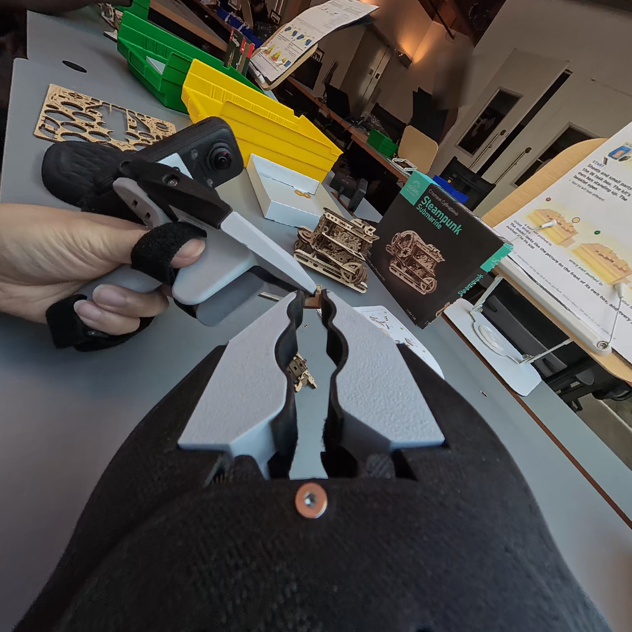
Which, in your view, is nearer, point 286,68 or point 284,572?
point 284,572

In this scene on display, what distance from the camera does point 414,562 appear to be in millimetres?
43

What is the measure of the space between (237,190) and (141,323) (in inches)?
13.99

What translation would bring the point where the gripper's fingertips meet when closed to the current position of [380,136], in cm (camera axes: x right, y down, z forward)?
(52.6, -144.9, 200.6)

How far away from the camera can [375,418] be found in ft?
0.227

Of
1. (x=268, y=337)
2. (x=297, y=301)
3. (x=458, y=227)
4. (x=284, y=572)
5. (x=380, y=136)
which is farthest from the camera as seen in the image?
(x=380, y=136)

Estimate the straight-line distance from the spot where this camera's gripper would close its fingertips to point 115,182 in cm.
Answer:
14.3

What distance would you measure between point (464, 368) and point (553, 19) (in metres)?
5.763

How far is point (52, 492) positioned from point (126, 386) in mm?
65

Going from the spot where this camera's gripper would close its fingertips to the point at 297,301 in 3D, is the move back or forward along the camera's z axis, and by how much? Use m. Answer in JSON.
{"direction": "back", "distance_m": 0.030}

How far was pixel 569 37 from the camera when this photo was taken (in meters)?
3.377

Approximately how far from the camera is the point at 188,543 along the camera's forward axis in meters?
0.045

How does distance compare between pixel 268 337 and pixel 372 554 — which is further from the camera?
pixel 268 337

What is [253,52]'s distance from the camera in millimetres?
1095

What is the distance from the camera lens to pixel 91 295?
0.531ft

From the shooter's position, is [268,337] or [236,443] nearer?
[236,443]

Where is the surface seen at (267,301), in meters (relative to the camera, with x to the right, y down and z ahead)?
(-0.058, -0.017, 0.315)

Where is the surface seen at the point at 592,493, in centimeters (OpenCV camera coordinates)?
(38.3, 24.6, 36.8)

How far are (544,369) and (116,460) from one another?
1.523 meters

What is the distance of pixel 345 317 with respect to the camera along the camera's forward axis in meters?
0.110

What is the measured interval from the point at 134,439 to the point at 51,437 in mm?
144

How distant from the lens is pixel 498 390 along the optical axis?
43.5cm

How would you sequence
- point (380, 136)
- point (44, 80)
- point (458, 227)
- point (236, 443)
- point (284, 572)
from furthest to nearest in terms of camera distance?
point (380, 136) > point (44, 80) > point (458, 227) > point (236, 443) > point (284, 572)

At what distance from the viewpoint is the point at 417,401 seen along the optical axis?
0.074 meters

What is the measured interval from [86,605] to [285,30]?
4.992 feet

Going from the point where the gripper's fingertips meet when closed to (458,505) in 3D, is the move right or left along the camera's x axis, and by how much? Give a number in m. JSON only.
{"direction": "right", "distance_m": 0.028}

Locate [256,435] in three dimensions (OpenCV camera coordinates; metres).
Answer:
(-0.015, 0.030, 0.066)
